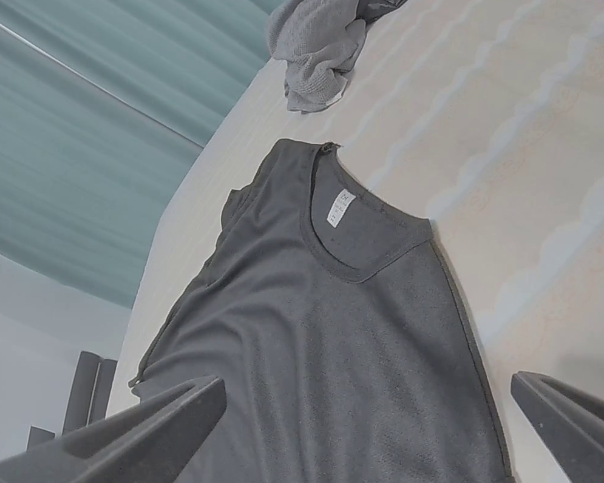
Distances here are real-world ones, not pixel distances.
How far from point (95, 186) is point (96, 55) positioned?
836 mm

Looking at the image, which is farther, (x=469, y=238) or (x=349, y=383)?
(x=349, y=383)

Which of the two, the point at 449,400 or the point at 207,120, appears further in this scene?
the point at 207,120

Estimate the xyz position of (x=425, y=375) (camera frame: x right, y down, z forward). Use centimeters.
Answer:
(6.0, 6.8, 14.3)

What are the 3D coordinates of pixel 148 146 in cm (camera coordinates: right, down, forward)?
(-91.5, -54.0, 174.9)

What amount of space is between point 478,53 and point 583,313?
0.706 feet

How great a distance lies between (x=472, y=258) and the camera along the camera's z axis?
0.15 m

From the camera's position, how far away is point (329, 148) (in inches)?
12.56

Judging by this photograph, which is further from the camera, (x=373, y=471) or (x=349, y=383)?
(x=349, y=383)

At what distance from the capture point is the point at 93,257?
2.29 m

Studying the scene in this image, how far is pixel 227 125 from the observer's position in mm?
1156

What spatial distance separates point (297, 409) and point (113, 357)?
2.83 meters

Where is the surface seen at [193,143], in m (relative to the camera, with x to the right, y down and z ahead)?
(-0.644, -0.558, 1.772)

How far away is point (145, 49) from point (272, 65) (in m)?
0.87

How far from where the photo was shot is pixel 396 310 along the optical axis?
18.0 centimetres

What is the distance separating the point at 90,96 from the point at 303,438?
6.522ft

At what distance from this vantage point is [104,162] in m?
1.78

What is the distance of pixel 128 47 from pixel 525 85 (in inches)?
71.50

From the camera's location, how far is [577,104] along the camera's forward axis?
122 mm

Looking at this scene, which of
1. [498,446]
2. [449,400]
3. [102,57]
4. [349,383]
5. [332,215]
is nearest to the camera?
[498,446]

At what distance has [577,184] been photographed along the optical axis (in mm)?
113

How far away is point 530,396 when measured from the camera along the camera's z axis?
2.73 inches

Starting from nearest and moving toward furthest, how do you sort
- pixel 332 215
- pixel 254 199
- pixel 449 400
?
pixel 449 400
pixel 332 215
pixel 254 199
